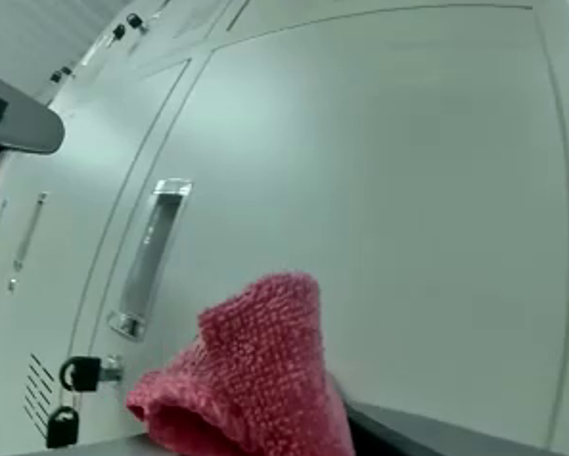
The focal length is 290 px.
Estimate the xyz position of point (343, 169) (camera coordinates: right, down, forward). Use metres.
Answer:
(0.029, -0.029, 0.139)

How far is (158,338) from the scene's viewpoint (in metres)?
0.152

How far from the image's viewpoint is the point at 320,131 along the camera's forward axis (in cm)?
15.5

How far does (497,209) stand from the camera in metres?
0.099

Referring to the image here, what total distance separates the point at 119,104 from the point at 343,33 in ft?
0.884

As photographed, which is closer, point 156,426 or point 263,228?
point 156,426

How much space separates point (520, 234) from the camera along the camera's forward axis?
9.1cm

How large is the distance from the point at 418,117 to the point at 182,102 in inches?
7.64

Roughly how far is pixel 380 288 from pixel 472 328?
39mm

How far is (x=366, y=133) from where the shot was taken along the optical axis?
14.1cm

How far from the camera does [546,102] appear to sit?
104 millimetres

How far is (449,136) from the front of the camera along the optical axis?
0.121m

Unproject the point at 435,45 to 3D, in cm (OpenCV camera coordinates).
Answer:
(8.6, -11.2, 14.6)

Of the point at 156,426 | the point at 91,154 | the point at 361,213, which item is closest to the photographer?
the point at 156,426

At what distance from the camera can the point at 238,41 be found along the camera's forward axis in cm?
24.6

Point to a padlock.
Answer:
[64,426]

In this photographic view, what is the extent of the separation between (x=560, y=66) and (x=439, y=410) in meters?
0.182

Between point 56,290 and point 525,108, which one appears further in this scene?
point 56,290
